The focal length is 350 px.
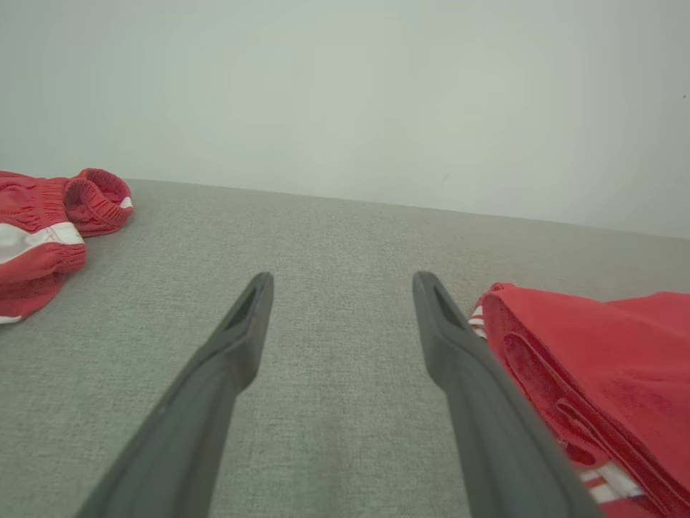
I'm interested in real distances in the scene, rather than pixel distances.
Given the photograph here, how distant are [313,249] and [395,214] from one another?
145mm

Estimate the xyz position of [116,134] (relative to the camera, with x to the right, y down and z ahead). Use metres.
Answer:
(-0.359, -0.197, 0.543)

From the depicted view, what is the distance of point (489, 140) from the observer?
598 millimetres

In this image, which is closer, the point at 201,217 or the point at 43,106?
the point at 201,217

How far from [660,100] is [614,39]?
5.74 inches

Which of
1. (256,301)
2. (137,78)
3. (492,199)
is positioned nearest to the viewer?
(256,301)

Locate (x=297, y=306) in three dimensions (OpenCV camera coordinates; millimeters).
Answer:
(-34, 34, 248)

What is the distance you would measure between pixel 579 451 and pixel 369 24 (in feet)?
1.812

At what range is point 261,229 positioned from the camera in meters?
0.338

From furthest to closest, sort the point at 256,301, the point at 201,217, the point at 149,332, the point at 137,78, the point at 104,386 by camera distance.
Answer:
the point at 137,78 → the point at 201,217 → the point at 149,332 → the point at 104,386 → the point at 256,301

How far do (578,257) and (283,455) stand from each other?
0.376 meters

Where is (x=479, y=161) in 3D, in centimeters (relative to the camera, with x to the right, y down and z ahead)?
(23.2, -16.8, 61.4)

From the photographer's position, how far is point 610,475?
16.4cm

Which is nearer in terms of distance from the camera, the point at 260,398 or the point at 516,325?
the point at 260,398

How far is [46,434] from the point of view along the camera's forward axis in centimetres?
15.8

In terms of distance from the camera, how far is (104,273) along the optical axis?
0.837 feet

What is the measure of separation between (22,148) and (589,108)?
36.56 inches

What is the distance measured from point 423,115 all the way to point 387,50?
0.366ft

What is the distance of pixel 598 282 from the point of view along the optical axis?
0.343 m

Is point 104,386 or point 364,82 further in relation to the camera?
point 364,82

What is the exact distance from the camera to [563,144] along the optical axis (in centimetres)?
61.1

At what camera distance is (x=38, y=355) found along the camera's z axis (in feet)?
0.628

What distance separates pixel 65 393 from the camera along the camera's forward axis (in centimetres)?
17.6
